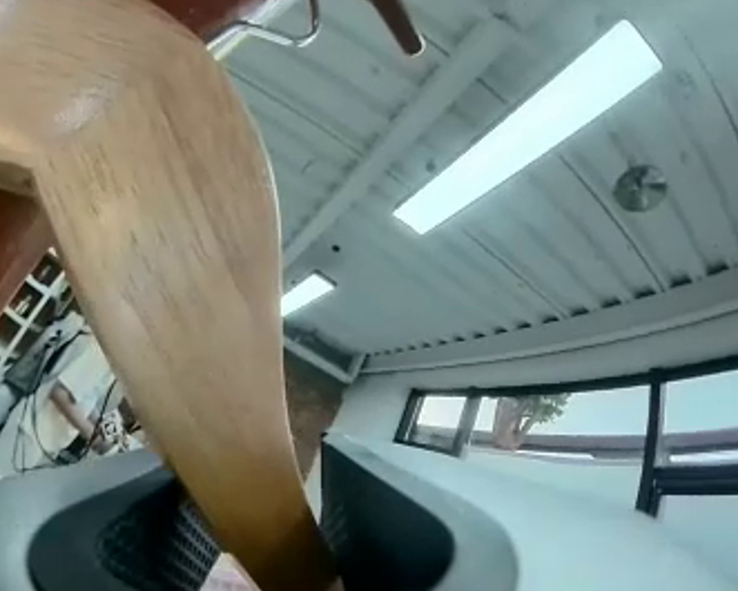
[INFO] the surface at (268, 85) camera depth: 1.56 m
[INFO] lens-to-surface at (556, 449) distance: 2.42 m
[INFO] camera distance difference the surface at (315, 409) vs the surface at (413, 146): 2.43 m
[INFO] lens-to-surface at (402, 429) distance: 3.69 m
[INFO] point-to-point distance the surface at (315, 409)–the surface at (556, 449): 2.66 m
